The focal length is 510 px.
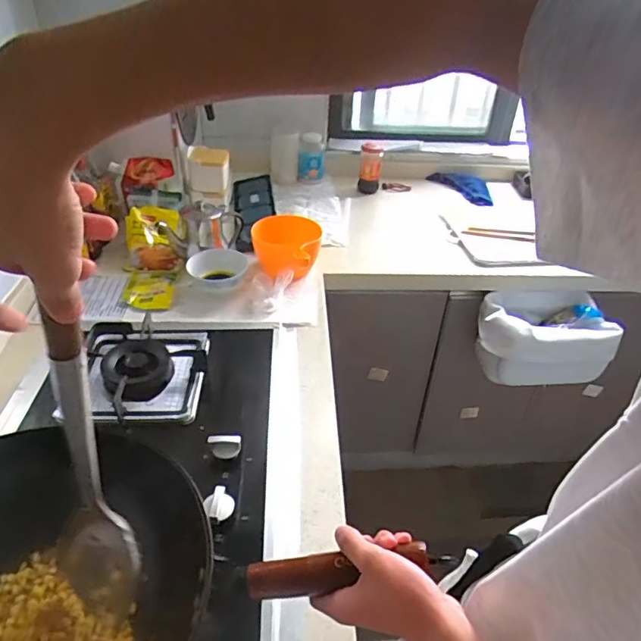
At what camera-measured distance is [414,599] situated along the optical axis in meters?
0.376

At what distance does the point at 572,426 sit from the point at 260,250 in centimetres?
110.9

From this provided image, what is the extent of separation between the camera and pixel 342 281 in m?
1.190

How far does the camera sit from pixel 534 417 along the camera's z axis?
1.538 metres

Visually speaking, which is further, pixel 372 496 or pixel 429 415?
pixel 372 496

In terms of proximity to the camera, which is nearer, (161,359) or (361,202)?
(161,359)

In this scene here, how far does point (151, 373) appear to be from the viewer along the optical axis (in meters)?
0.818

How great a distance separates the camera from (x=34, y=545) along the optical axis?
21.47 inches

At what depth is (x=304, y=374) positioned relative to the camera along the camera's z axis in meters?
0.882

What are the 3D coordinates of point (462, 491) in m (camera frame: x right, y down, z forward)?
(0.480, 0.577, 1.734)

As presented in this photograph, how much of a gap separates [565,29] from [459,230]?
3.778 ft

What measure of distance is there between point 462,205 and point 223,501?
3.759ft

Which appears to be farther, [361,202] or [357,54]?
[361,202]

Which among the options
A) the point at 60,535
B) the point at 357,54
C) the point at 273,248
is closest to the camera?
the point at 357,54

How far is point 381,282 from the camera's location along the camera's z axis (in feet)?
3.949

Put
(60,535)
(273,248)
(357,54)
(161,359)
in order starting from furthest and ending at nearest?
(273,248) → (161,359) → (60,535) → (357,54)

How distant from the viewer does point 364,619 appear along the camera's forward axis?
0.399 metres

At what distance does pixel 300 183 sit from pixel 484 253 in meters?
0.577

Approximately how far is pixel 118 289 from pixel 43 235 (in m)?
0.886

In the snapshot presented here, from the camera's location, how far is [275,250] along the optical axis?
1.058 metres

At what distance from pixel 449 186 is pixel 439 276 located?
512 millimetres

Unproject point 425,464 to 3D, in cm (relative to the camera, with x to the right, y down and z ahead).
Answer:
(34.9, 48.0, 170.8)

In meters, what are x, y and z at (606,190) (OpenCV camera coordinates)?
(0.136, -0.062, 0.245)
